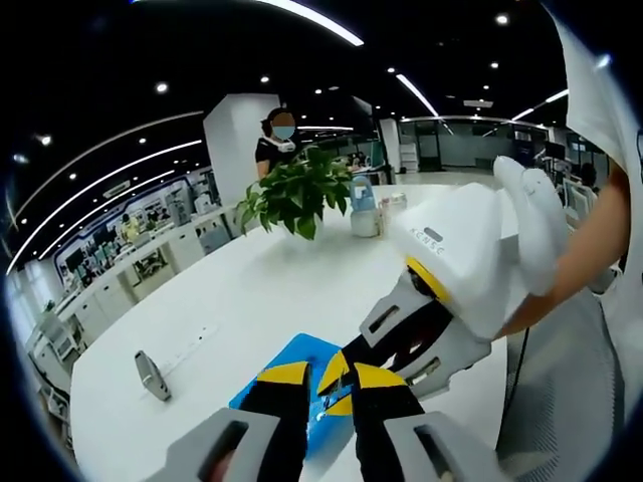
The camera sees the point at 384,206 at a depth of 0.652 m.
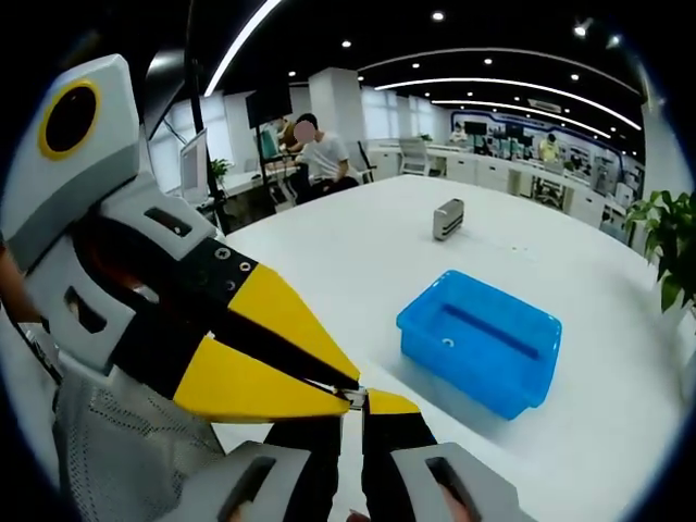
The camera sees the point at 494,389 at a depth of 0.157 m.
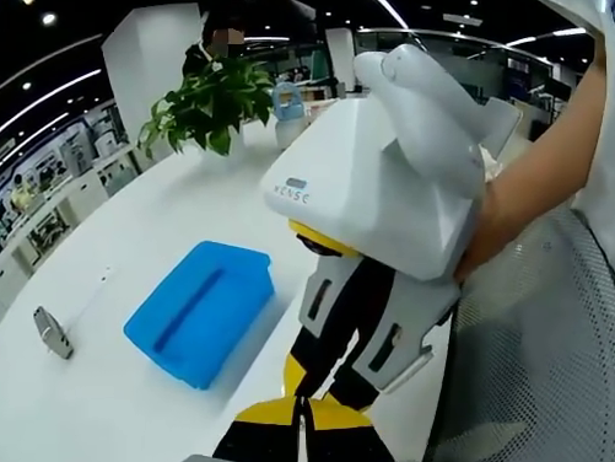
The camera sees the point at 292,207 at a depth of 0.079 m.
